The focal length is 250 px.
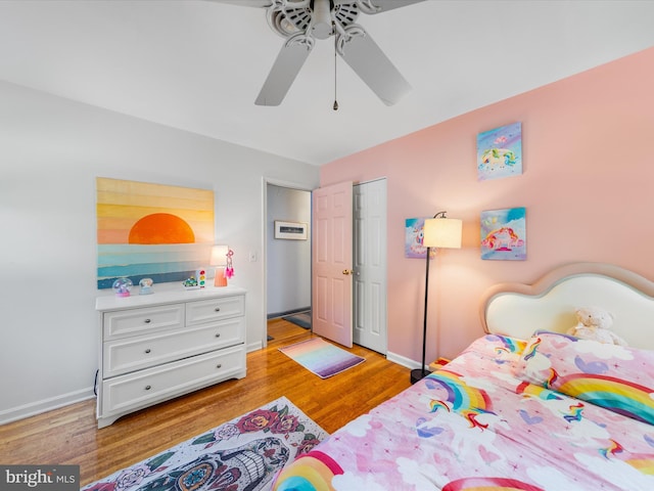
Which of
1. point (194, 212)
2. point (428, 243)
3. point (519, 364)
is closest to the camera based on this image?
point (519, 364)

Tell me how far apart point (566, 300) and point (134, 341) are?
10.1 ft

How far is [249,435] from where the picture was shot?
171 cm

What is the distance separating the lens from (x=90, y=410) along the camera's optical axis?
195 cm

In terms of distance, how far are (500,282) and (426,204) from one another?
95cm

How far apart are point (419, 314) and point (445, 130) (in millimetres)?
1807

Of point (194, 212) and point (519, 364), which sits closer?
point (519, 364)

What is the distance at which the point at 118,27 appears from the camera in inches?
53.3

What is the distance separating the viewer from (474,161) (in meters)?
2.18

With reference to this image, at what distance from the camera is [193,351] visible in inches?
84.5

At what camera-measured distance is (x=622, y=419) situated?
1049 millimetres

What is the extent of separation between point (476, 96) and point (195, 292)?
9.60 feet

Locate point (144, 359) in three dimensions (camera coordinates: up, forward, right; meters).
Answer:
(-0.87, 1.92, -1.40)

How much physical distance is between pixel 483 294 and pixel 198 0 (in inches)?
102

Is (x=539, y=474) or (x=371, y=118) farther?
(x=371, y=118)

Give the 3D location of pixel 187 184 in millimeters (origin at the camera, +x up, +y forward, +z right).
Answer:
(627, 2586, -1439)

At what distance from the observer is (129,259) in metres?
2.24

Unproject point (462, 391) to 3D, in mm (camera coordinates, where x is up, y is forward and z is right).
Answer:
(-731, 1258, 680)

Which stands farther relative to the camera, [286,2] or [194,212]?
[194,212]

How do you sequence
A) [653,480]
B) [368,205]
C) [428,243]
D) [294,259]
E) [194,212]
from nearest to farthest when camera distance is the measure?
[653,480]
[428,243]
[194,212]
[368,205]
[294,259]

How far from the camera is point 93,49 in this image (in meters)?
1.51

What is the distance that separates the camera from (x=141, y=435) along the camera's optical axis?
1.70 metres

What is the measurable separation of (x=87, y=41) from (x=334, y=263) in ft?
9.10
